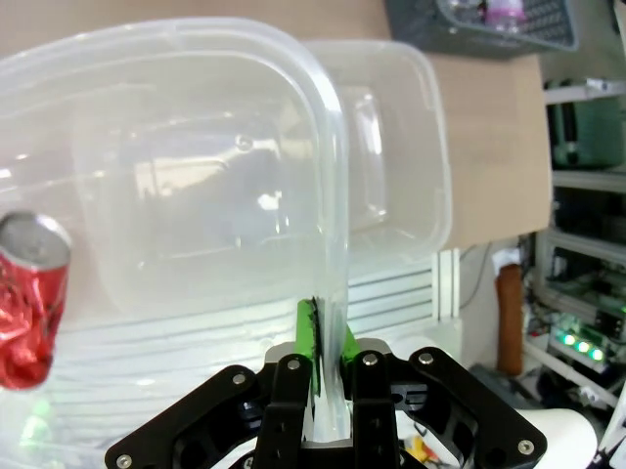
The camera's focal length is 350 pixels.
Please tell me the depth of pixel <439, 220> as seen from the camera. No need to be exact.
The picture puts pixel <439, 220> at a depth of 33cm.

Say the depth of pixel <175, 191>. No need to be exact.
In camera coordinates, pixel <175, 191> has a depth of 33cm.

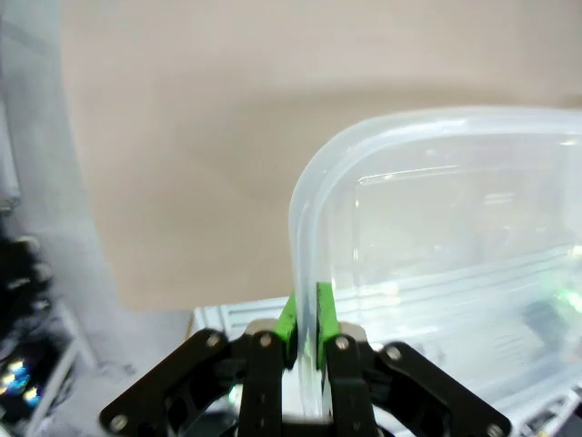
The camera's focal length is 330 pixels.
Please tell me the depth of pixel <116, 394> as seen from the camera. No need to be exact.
The picture puts pixel <116, 394> at a depth of 159cm.

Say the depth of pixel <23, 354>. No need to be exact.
In camera coordinates, pixel <23, 354> has a depth of 129cm.

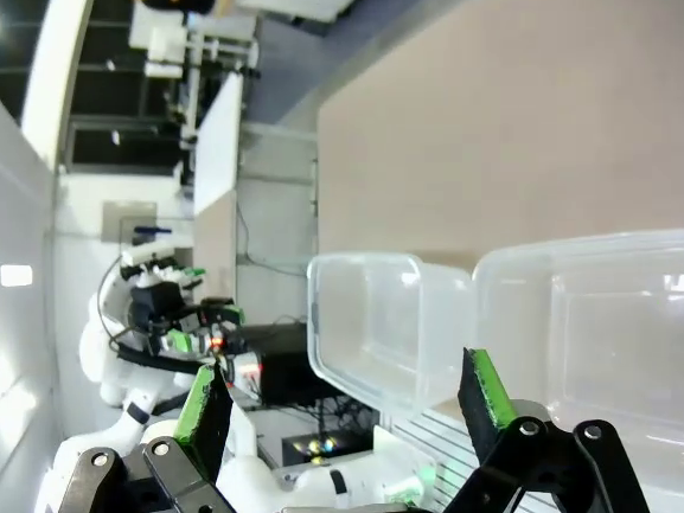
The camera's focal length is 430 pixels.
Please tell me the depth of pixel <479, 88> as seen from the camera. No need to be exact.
The picture puts pixel <479, 88> at a depth of 53cm.

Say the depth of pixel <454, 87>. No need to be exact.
In camera coordinates, pixel <454, 87> has a depth of 57cm.

